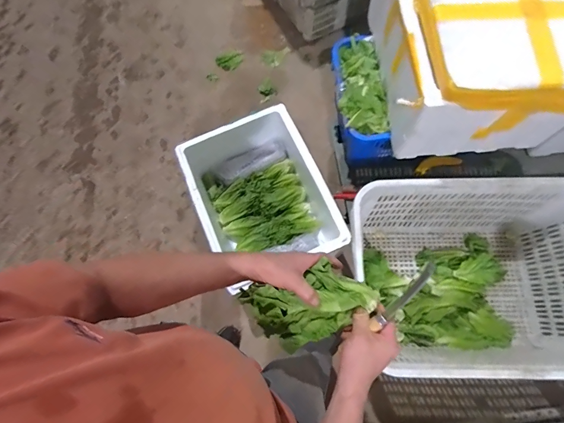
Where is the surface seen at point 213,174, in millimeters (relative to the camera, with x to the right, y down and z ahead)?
(-284, -154, 1375)

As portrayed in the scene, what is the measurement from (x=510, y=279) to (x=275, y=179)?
932mm

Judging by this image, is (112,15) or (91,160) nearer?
(91,160)

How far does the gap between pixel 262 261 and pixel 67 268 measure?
247 mm

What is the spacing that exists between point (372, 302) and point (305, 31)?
156.6 cm

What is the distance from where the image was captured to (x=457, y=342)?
1.113 metres

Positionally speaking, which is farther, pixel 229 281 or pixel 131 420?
pixel 229 281

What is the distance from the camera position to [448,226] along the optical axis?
1.218m

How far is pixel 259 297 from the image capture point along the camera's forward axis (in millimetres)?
508

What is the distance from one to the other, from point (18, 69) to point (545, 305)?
2.528 m

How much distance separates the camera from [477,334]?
1131mm

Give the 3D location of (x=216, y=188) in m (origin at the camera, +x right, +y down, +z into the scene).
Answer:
(-0.275, -0.098, 1.390)

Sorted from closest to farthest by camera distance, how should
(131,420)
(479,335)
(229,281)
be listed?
(131,420) < (229,281) < (479,335)

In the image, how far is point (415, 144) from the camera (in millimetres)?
953

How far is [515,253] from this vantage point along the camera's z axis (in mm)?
1182

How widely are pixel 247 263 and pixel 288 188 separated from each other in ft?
2.964

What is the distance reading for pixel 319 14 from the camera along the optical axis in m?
1.570

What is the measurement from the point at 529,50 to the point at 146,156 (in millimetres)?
1439

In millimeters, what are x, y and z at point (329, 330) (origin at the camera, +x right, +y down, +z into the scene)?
(76, 188, 526)

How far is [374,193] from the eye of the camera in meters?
0.968

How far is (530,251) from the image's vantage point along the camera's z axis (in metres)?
1.159

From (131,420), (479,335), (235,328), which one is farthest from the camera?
(235,328)
